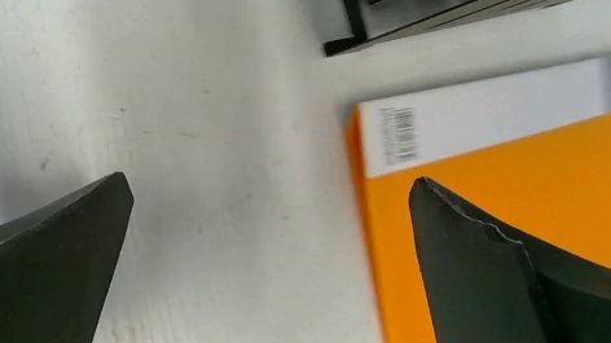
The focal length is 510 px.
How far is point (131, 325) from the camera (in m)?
0.188
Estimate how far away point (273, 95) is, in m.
0.221
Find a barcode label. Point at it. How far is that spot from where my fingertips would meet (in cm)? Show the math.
Where the fingertips would meet: at (268, 189), depth ≈ 14.9 cm
Barcode label: at (398, 119), depth ≈ 23.5 cm
Ahead = object depth - fingertip depth = 23.5 - 14.9 = 8.6 cm
Right of the fingertips ≈ 5.6 cm
Down from the fingertips ≈ -2.3 cm
Straight-line distance = √(ahead² + right² + down²) = √(8.6² + 5.6² + (-2.3)²) = 10.5 cm
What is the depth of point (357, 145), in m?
0.234
